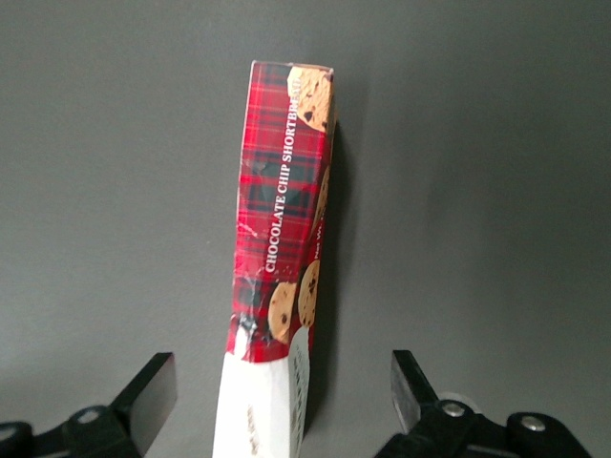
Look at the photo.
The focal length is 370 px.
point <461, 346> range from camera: 0.260m
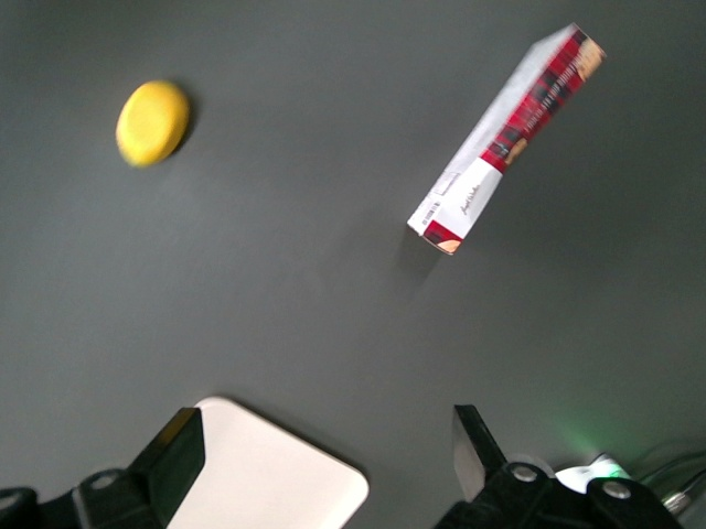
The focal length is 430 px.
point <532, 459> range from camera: 0.593m
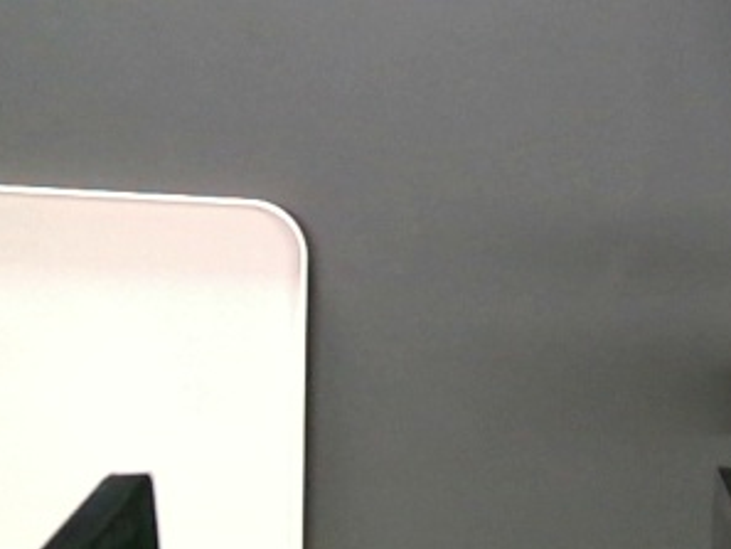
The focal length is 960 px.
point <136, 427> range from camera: 0.624m
